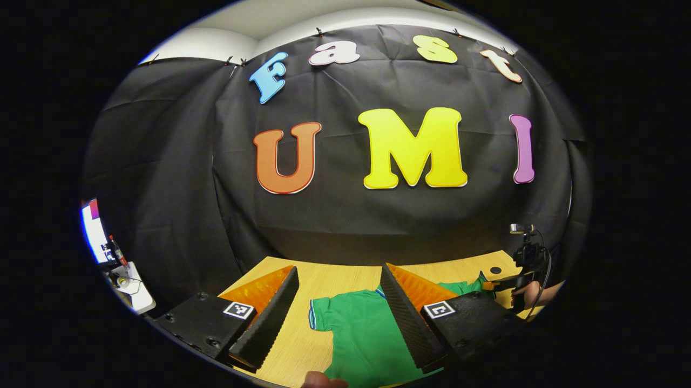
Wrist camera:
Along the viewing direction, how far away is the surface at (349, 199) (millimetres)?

About 582 millimetres from the camera.

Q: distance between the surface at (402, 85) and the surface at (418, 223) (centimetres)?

It comes to 59.0 centimetres.

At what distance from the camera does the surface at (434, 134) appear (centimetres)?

Approximately 49.0 centimetres.

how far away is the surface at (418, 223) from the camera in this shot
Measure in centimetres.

It's about 54.3 centimetres away.

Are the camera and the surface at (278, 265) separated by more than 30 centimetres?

Yes.

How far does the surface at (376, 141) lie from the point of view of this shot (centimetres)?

Looks like 54.3 centimetres.

